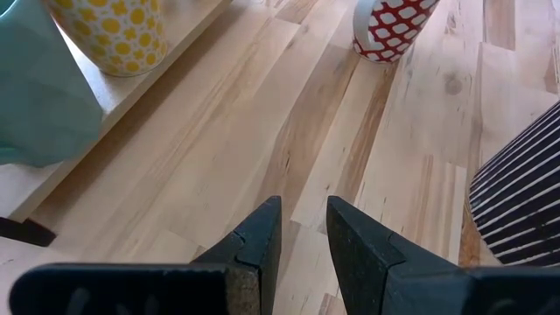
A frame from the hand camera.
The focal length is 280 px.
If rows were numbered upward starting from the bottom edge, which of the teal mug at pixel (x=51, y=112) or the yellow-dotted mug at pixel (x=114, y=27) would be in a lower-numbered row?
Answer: the teal mug
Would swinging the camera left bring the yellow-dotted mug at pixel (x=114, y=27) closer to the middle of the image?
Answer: yes
